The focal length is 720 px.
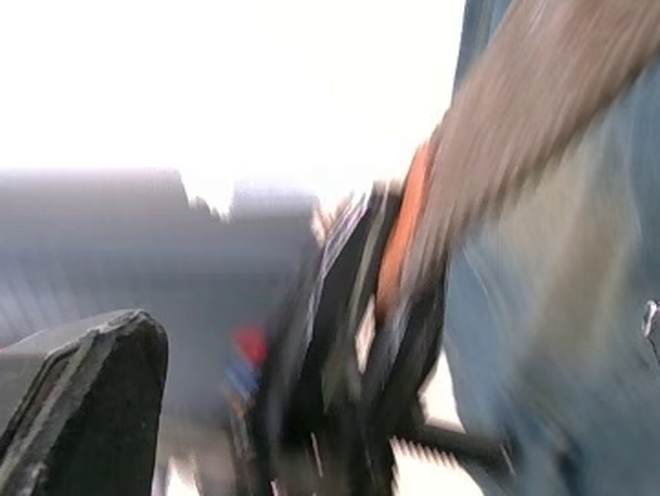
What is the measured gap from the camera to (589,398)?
0.257 metres

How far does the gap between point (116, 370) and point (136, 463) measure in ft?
0.042

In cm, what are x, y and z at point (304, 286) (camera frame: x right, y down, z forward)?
(-0.5, 0.8, 15.6)

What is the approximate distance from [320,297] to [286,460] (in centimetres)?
4.0

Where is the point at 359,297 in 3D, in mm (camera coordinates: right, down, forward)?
(6, 11, 153)

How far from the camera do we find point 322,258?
152 mm

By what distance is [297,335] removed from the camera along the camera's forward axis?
15.7cm

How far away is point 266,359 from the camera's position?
165mm

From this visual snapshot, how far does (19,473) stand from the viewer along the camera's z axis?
0.203ft

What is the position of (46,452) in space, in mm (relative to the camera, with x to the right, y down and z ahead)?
(-25, 18, 65)

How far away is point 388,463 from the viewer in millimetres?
167

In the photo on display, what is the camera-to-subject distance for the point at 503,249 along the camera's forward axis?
0.338m

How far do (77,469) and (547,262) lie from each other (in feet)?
0.819

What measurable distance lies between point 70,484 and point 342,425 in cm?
10.0

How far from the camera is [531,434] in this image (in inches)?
12.11

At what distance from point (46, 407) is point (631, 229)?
20.0cm

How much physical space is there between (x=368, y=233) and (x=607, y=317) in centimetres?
13.3

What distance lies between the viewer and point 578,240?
0.265 metres
